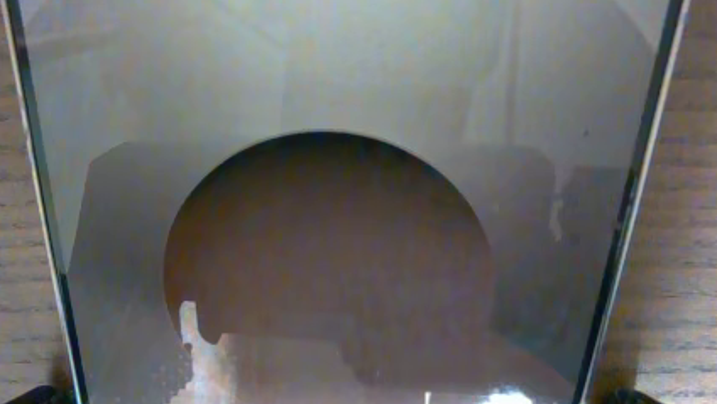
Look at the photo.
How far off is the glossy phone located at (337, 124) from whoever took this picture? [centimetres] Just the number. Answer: 6.7
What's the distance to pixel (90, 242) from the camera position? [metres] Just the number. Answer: 0.074
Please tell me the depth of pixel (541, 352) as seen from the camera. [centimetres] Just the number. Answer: 8.0
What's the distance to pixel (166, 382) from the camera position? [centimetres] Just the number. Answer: 8.2
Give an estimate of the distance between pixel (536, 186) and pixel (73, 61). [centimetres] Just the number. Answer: 5.9
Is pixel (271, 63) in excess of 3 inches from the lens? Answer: nope
